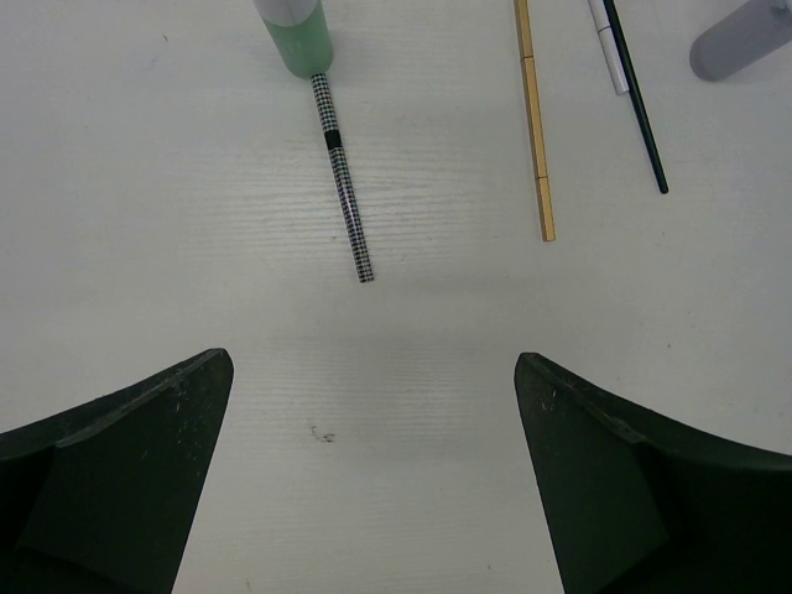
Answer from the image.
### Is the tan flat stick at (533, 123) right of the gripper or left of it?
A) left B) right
B

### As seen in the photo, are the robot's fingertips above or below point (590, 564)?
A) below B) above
B

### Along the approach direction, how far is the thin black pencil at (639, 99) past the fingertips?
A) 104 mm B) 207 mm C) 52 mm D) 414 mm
B

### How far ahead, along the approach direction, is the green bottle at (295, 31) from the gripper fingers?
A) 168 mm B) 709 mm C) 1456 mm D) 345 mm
A

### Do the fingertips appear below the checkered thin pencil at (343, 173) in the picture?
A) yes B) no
A

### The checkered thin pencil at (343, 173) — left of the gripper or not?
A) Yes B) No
A

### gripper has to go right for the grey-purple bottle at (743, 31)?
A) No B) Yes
B

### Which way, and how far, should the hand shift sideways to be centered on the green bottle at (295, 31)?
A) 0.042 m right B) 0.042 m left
B

